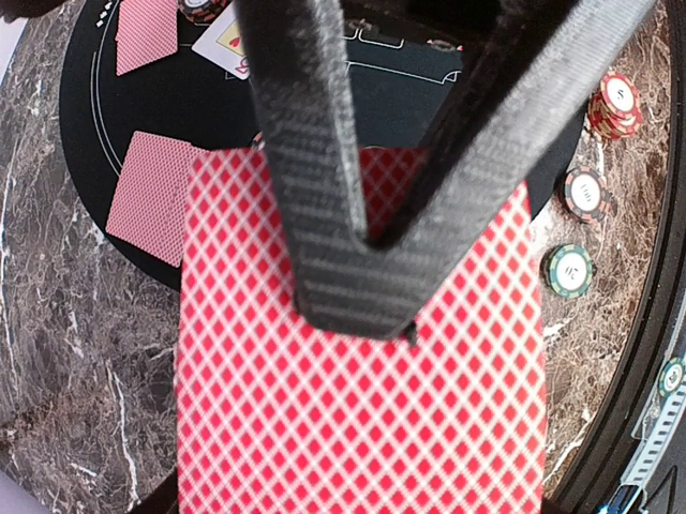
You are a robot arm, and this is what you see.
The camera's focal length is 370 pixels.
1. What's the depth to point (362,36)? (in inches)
9.6 inches
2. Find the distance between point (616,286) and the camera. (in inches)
9.4 inches
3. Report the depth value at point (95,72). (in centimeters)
26.3 centimeters
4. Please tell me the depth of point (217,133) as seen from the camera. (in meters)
0.256 meters
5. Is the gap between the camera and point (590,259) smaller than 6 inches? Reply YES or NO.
NO
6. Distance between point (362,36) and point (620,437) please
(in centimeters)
41.4 centimeters
